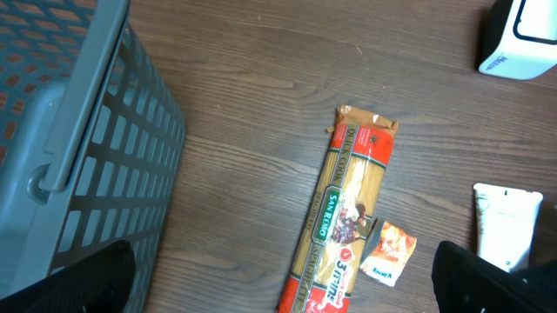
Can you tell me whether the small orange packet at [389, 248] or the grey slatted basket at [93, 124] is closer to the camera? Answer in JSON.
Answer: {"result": "grey slatted basket"}
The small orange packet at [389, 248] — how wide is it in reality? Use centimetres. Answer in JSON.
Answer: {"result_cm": 5.6}
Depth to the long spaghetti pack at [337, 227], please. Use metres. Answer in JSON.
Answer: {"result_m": 0.371}
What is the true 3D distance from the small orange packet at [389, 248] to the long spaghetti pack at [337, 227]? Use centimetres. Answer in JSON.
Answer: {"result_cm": 7.5}
